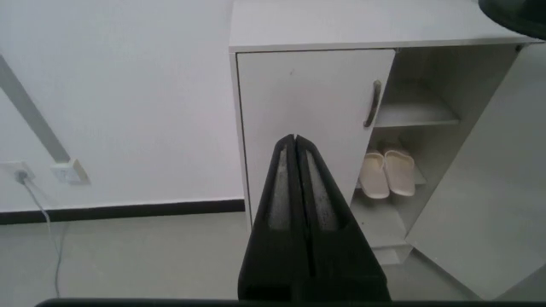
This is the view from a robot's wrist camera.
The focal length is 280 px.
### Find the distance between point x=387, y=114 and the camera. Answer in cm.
56.2 cm

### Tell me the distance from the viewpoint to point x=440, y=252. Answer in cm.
67.7 cm

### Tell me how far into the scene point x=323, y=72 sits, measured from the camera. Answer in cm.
38.1 cm

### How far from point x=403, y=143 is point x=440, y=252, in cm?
28.8 cm

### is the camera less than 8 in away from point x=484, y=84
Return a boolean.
false

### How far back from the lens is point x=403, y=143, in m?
0.765 m

